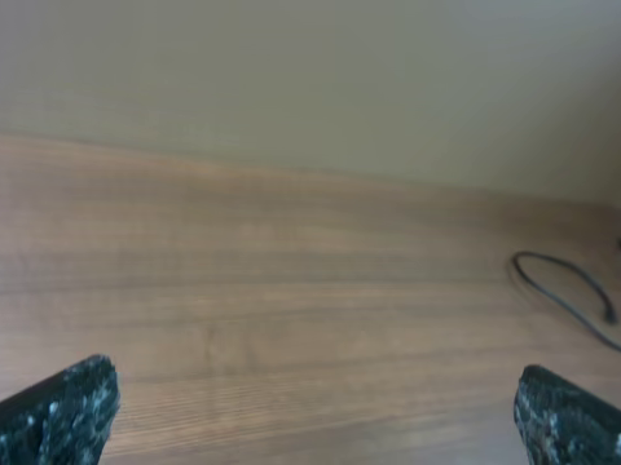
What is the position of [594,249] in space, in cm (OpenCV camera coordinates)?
(49.0, 3.0, 70.4)

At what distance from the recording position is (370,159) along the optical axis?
654 millimetres

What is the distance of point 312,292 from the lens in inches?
16.98

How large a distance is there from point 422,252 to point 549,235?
0.296m

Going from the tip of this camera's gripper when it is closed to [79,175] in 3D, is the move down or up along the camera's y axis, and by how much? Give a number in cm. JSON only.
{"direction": "up", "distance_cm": 9.8}

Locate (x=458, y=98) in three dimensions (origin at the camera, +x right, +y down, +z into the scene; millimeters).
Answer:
(223, -201, 623)

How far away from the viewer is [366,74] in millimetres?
561

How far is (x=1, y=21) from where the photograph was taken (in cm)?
42.5

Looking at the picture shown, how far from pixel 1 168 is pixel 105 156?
10.4cm

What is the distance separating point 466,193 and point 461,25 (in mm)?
287

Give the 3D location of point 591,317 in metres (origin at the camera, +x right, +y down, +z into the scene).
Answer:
(0.373, 0.113, 0.540)

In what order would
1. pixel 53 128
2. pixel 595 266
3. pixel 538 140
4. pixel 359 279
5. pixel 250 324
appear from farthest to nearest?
pixel 538 140 > pixel 595 266 > pixel 53 128 > pixel 359 279 > pixel 250 324

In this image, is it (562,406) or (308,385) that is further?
(308,385)

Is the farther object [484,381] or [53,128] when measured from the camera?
[53,128]

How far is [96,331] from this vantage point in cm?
33.1

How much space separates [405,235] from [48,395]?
0.523m

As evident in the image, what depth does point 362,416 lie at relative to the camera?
1.104ft

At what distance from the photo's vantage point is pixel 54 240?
391 mm

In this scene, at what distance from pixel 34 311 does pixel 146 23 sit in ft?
1.044

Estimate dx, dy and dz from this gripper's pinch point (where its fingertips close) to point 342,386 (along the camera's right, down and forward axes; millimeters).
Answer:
(25, 97, 258)

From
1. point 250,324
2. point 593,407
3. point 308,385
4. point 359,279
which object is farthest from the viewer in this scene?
point 359,279

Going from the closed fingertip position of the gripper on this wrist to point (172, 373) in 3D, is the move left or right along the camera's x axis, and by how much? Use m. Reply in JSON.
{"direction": "left", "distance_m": 0.107}

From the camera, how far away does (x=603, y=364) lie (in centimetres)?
47.1

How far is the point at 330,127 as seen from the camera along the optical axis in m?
0.598

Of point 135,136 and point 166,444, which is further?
point 135,136

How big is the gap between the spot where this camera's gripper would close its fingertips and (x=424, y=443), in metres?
0.288

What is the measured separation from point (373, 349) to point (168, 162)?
349mm
